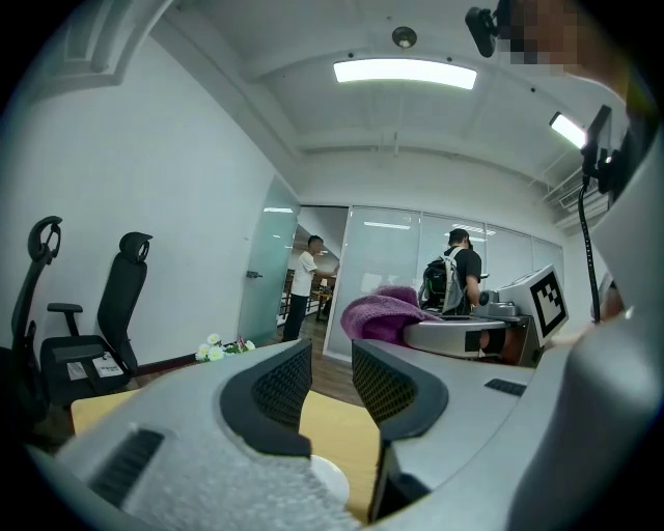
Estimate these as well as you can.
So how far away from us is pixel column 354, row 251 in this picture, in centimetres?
Roughly 234cm
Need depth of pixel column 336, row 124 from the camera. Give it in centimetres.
Roughly 207cm
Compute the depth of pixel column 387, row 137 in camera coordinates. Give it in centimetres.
Roughly 205cm
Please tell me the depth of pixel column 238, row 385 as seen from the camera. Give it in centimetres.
Roughly 6cm
